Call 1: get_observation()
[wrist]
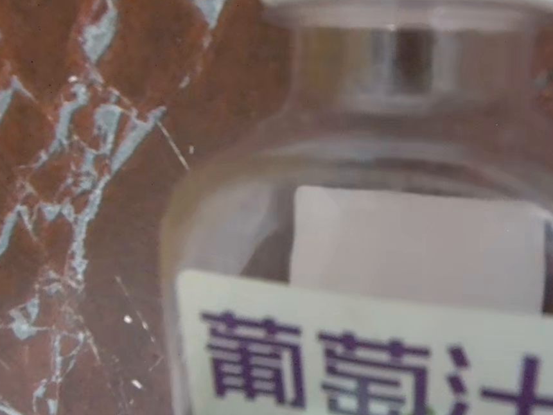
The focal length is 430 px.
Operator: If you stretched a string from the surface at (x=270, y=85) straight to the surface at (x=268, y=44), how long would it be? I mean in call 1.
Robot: Roughly 0.8 cm
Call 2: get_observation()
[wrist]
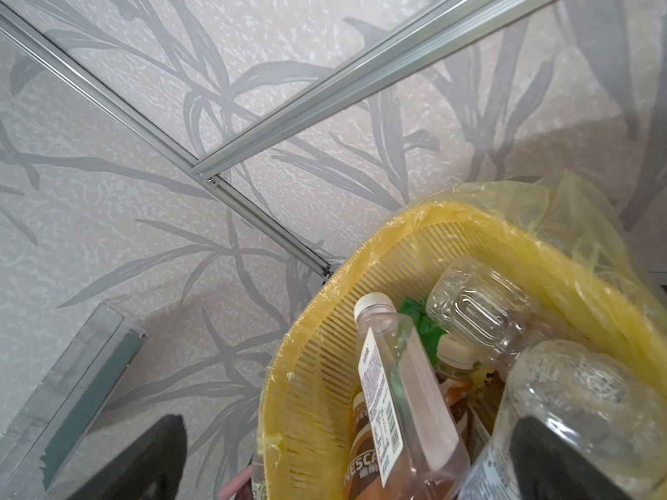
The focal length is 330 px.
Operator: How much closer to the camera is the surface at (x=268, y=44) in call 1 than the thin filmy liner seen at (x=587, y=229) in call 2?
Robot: 8.9 cm
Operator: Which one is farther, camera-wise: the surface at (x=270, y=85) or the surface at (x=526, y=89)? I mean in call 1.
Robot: The surface at (x=270, y=85)
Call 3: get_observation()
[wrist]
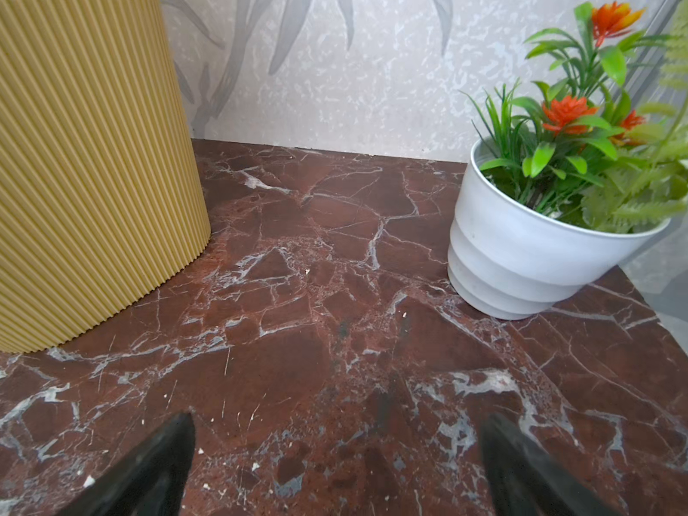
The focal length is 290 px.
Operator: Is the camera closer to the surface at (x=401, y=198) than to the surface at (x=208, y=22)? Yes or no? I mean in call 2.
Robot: No
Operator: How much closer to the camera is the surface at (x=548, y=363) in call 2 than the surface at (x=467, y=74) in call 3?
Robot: 24.8 cm
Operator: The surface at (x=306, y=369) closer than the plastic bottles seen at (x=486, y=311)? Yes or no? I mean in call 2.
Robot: No
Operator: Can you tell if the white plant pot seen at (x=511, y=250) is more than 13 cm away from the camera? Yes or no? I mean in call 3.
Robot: Yes
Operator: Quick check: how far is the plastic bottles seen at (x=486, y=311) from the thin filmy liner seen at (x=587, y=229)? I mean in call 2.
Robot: Roughly 9.8 cm
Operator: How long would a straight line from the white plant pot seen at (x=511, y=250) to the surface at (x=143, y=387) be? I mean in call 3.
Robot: Roughly 28.0 cm
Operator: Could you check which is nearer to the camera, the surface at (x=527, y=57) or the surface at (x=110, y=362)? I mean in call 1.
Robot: The surface at (x=527, y=57)
